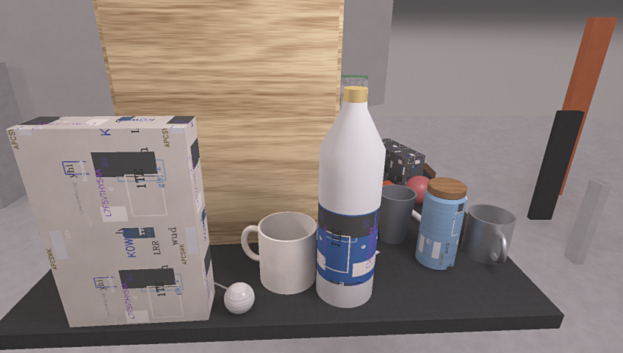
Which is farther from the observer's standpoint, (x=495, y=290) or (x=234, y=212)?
(x=234, y=212)

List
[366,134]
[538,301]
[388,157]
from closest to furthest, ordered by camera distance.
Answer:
1. [366,134]
2. [538,301]
3. [388,157]

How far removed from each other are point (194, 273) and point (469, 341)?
1.38 m

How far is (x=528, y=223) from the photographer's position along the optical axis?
2353mm

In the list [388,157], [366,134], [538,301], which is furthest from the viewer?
[388,157]

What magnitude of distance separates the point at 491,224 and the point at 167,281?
513mm

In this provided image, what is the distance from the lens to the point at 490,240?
2.008 feet

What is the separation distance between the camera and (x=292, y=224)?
604 millimetres

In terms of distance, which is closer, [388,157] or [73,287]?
[73,287]

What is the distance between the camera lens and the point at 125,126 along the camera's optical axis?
15.51 inches

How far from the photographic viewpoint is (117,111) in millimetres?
565

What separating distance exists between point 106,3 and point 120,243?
337 mm

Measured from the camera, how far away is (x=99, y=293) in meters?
0.47

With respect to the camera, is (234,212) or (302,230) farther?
(234,212)

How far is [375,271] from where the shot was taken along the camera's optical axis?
0.61m

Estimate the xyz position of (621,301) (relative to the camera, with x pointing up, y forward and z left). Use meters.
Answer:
(-0.587, 1.684, -1.464)

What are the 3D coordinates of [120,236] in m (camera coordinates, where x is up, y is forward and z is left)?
(-0.073, 0.437, 0.234)

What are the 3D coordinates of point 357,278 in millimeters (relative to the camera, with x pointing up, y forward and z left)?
(-145, 507, -65)

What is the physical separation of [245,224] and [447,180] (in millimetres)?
365

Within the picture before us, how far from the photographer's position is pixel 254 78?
1.853ft

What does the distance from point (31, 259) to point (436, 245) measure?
218.3 cm

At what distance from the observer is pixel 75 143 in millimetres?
390

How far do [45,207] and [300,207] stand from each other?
1.245 ft
